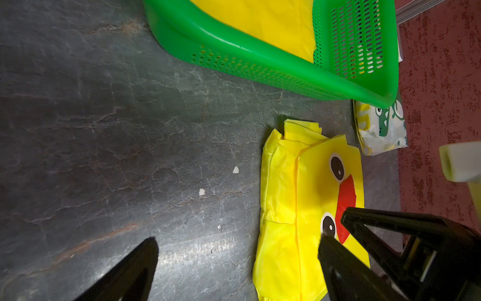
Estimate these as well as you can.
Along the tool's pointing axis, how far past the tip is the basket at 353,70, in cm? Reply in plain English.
Ignoring sideways offset, the basket at 353,70 is ahead of the fingertips along the gripper's axis by 26.4cm.
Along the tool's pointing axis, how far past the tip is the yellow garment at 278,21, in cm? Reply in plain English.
Ignoring sideways offset, the yellow garment at 278,21 is ahead of the fingertips along the gripper's axis by 21.4cm.
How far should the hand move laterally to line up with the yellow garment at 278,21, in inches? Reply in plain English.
I need to move sideways to line up with the yellow garment at 278,21, and the move is 2.1in to the right.
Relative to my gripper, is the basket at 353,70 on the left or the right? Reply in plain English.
Relative to the gripper, the basket at 353,70 is on the right.
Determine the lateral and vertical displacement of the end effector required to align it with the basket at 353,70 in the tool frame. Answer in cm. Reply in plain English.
The sideways and vertical offset from the gripper's axis to the basket at 353,70 is 20.4cm to the right and 7.0cm up.
